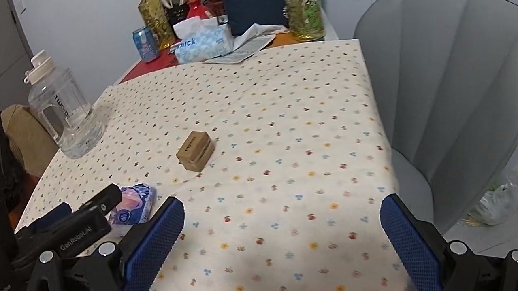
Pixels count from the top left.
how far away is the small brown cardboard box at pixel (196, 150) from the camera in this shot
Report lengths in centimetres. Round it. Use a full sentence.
In this image, the depth of the small brown cardboard box at pixel (196, 150) is roughly 31 cm.
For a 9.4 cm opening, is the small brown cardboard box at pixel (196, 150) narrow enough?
Yep.
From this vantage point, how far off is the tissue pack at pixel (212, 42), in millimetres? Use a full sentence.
From the lens, the tissue pack at pixel (212, 42) is about 559 mm away.
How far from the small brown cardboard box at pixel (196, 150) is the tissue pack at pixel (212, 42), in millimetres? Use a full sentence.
Between the tissue pack at pixel (212, 42) and the small brown cardboard box at pixel (196, 150), the distance is 348 mm.
